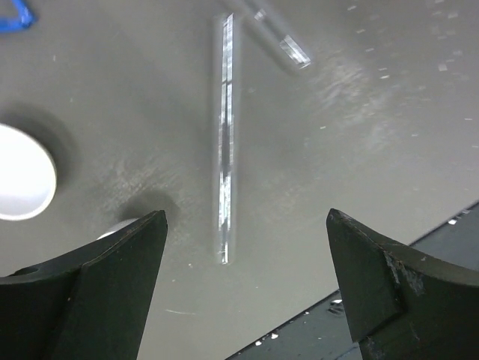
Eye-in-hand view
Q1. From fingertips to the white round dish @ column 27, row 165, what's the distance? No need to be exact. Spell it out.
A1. Six inches

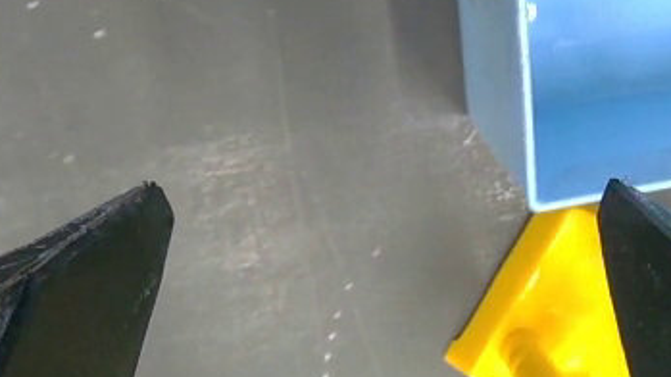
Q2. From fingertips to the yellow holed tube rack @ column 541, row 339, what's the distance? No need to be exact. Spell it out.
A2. Six inches

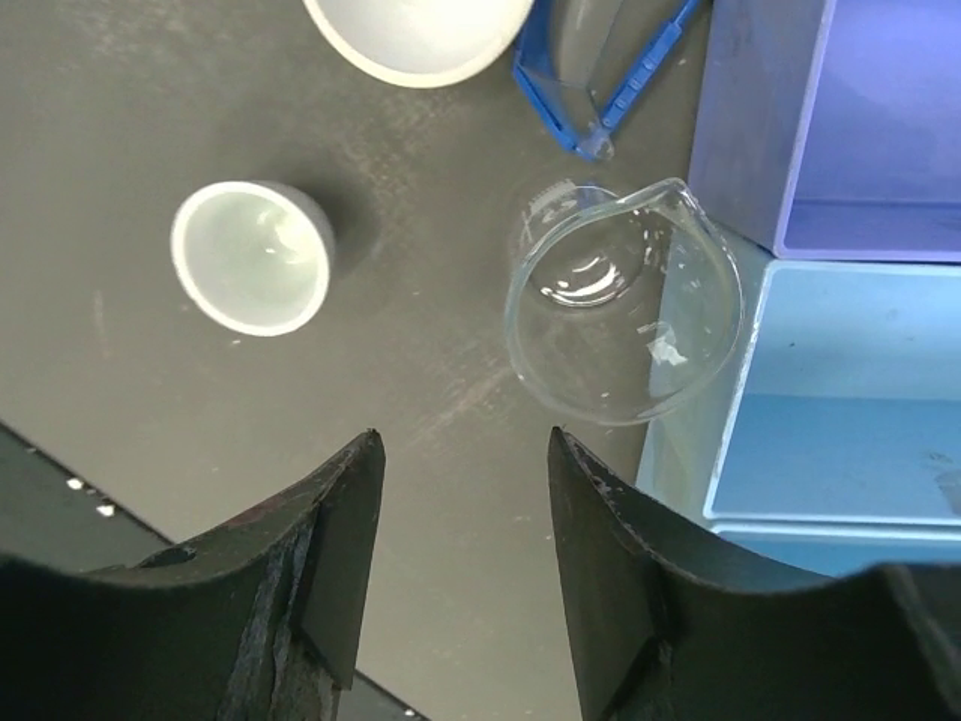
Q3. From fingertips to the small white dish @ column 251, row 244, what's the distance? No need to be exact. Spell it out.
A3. Four inches

